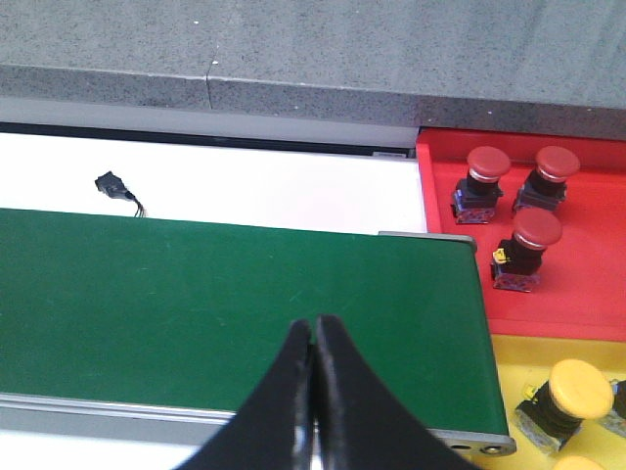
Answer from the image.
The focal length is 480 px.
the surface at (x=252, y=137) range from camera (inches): 22.2
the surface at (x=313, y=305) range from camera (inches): 13.6
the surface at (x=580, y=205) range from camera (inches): 20.1
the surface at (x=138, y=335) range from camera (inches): 12.8
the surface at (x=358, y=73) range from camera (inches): 19.4
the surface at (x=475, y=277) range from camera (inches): 14.5
